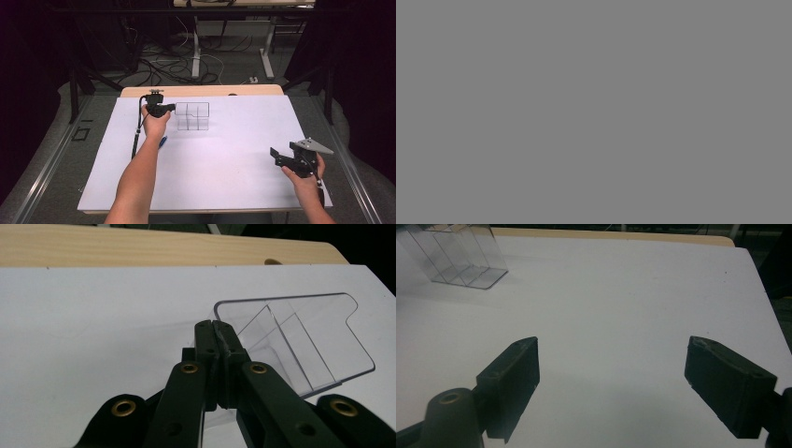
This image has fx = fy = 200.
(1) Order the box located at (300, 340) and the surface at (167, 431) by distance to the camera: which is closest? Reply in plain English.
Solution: Measured from the camera, the closer of the box located at (300, 340) and the surface at (167, 431) is the surface at (167, 431).
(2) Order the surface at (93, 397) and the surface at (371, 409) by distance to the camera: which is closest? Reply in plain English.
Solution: Measured from the camera, the closer of the surface at (93, 397) and the surface at (371, 409) is the surface at (93, 397).
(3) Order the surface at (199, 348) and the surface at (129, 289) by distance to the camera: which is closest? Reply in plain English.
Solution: Measured from the camera, the closer of the surface at (199, 348) and the surface at (129, 289) is the surface at (199, 348).
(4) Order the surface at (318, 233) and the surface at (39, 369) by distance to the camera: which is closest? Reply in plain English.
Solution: Measured from the camera, the closer of the surface at (318, 233) and the surface at (39, 369) is the surface at (39, 369).
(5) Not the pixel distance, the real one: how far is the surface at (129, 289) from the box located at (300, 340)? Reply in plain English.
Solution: The surface at (129, 289) and the box located at (300, 340) sit about 22.0 cm from each other.
